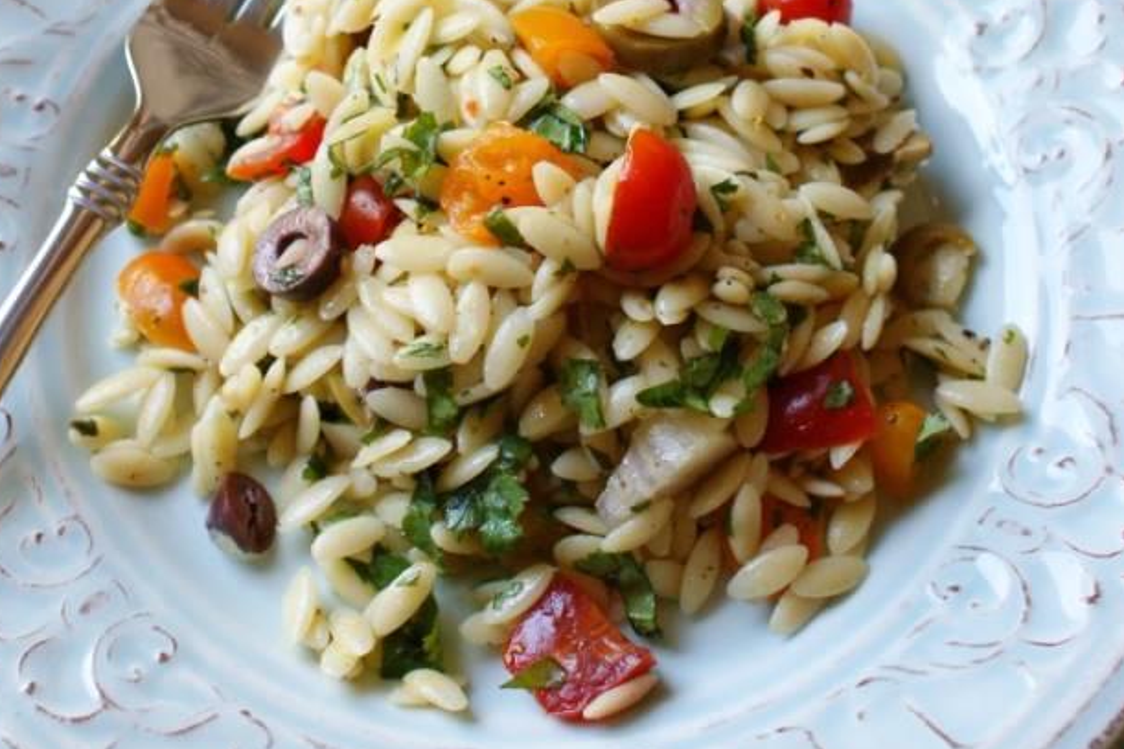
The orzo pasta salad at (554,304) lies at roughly 505mm from the camera.
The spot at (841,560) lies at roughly 506mm from the camera.
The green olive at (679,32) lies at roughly 539mm from the camera.
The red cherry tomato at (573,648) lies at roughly 498mm from the camera.
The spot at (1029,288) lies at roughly 537mm from the camera.
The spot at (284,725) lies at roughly 488mm from the camera.
